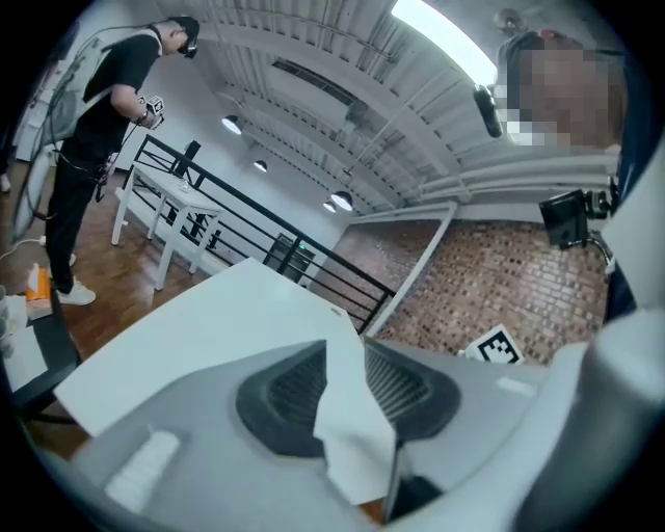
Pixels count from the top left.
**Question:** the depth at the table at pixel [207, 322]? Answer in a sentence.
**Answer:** Relative to the camera, the table at pixel [207, 322] sits at a depth of 0.8 feet.

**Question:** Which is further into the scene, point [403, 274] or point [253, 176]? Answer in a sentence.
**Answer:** Comparing point [403, 274] with point [253, 176], the object at greater depth is point [253, 176].

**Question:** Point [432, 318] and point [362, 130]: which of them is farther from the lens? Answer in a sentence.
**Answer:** Of point [432, 318] and point [362, 130], the more remote from the camera is point [362, 130].

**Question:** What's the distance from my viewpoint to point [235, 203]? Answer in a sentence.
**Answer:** From the viewpoint of this photo, point [235, 203] is 13.6 feet away.

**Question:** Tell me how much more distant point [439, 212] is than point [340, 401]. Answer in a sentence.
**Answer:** In this image, point [439, 212] is behind point [340, 401] by roughly 6.1 feet.

